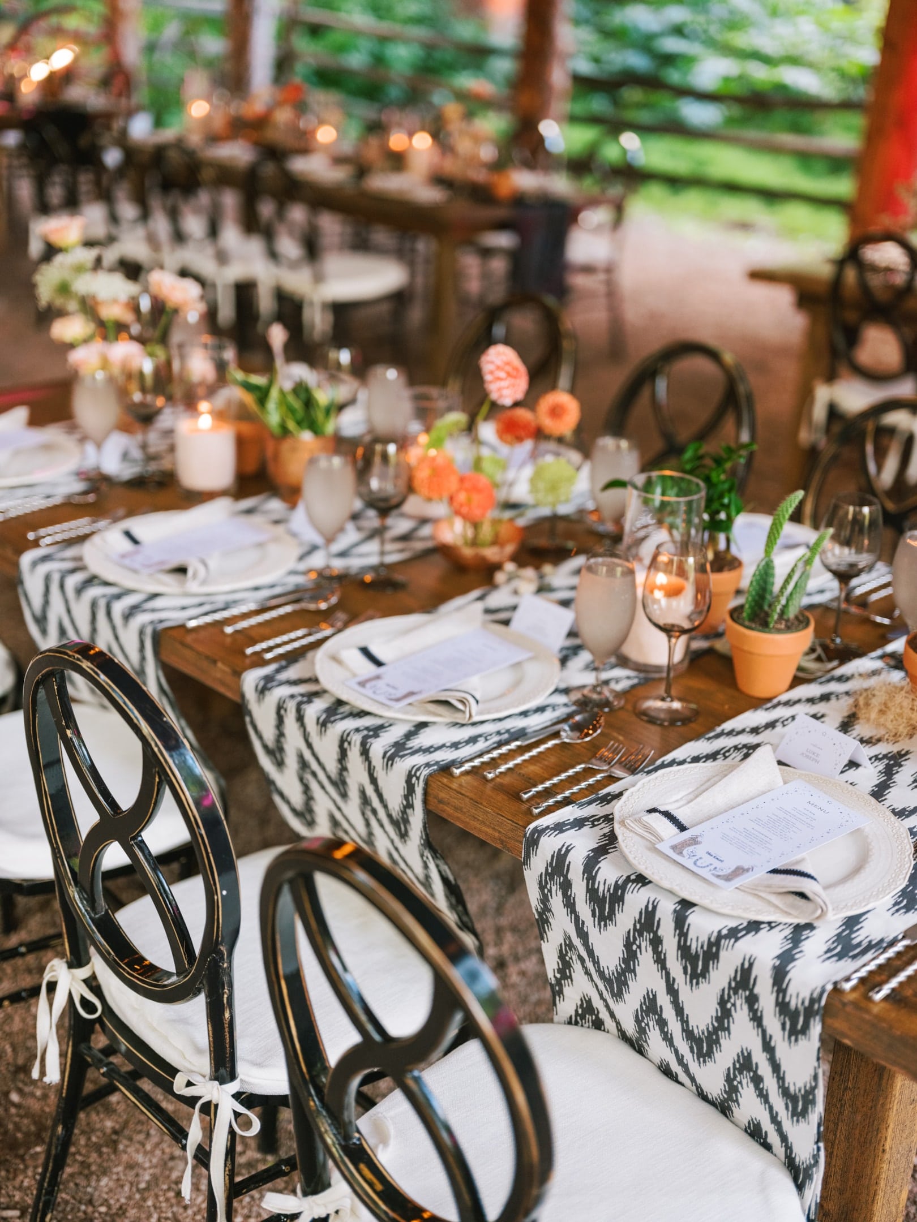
Query: Give me the width of the folded white napkin at (x=727, y=797), please. Answer in meters.
Result: About 0.12 meters.
Query: Give me the width of the white chair cushion at (x=252, y=999), please. Answer in meters.
Result: About 0.36 meters.
Query: Give me a length estimate for the white dinner plate at (x=492, y=685). Answer in meters.
Result: About 0.28 meters.
Query: What is the real-world size of the stemmed glassware at (x=675, y=619) at its longest? Answer in meters.
Result: About 0.20 meters.
